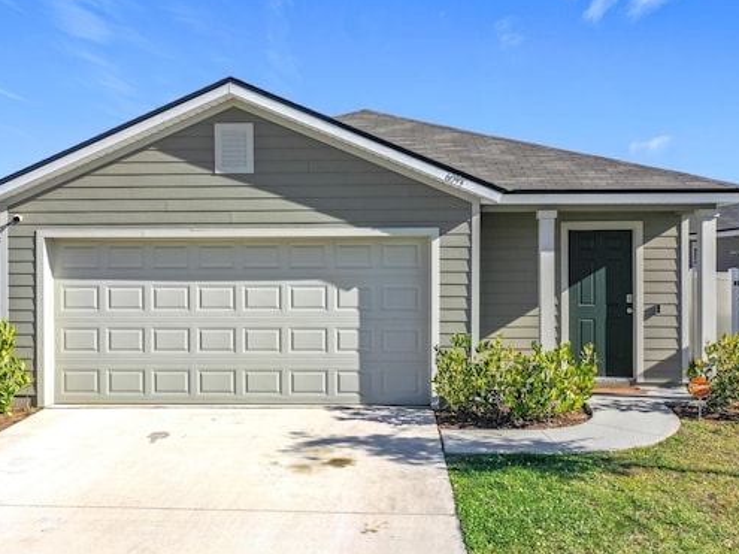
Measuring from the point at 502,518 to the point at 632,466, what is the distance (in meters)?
1.83

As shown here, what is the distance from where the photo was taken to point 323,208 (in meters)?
7.66

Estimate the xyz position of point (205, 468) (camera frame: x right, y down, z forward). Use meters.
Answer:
(-1.51, 1.75, 5.41)

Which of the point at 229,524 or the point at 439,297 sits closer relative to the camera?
the point at 229,524

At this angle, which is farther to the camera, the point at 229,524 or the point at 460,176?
the point at 460,176

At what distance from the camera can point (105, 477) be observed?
5.18 metres

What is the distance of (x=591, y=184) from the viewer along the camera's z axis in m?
7.99

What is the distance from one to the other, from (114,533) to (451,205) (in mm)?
5265

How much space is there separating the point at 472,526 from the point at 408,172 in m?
4.60

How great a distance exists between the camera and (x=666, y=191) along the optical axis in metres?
7.85

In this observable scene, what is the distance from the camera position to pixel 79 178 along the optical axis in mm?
7652

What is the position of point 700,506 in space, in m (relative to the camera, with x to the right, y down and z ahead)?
(2.45, 1.70, 4.47)

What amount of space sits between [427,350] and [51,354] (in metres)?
4.94

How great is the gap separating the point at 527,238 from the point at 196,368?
199 inches

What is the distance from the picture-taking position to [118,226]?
770cm

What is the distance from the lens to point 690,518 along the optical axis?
13.9ft

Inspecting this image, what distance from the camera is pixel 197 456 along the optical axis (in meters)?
5.77

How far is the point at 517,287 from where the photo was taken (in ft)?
29.0

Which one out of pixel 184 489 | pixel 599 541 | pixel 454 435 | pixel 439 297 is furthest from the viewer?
pixel 439 297

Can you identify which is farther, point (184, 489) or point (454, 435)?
point (454, 435)

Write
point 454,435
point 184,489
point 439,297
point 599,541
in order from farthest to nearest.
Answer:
point 439,297
point 454,435
point 184,489
point 599,541

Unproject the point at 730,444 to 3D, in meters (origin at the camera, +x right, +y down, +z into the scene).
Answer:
(3.64, 1.69, 6.10)

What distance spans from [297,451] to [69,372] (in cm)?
382
